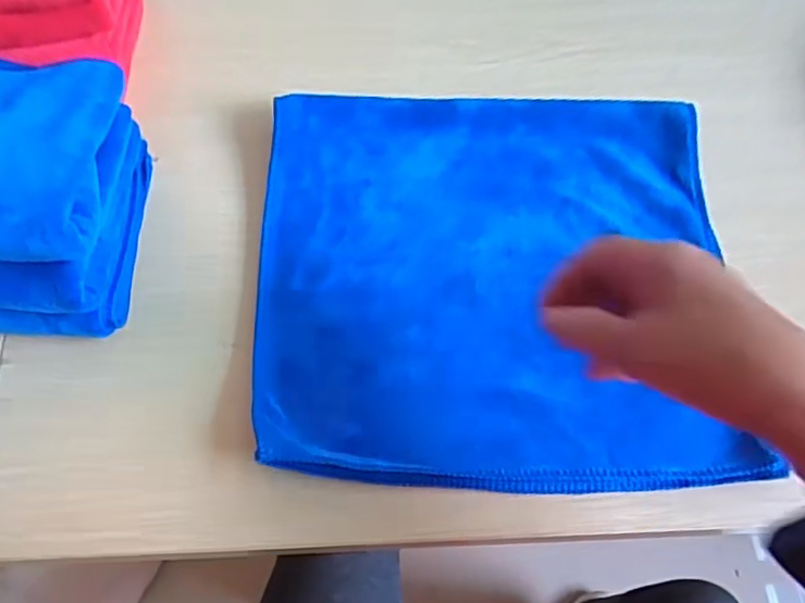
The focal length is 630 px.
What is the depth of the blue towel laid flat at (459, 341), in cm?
43.9
